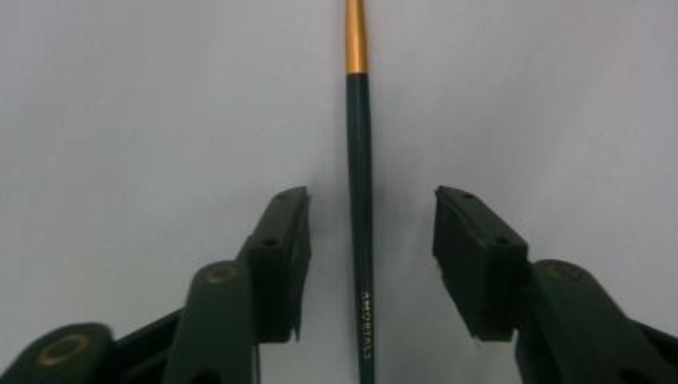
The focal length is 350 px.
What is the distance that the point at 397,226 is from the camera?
0.121 meters

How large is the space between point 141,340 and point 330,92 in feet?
0.289

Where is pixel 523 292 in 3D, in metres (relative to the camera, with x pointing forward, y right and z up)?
(0.069, 0.037, -0.020)

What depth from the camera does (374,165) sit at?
11.9cm

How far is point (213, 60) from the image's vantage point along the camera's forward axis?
0.115 metres

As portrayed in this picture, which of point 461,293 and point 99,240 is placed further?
point 99,240

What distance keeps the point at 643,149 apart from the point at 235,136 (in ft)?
0.475

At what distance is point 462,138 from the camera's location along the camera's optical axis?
0.120 meters

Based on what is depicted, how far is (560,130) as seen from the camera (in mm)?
122

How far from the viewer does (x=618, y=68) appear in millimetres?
122

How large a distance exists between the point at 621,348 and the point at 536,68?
101 mm

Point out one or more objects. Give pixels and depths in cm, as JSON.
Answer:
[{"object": "thin brush", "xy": [360, 184], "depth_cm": 11.3}]

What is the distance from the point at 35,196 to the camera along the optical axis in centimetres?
11.3

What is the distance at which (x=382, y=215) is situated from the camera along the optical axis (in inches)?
4.73

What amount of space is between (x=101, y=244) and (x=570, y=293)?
132 mm

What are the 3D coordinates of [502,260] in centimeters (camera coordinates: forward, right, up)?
(6.9, 3.2, -1.3)
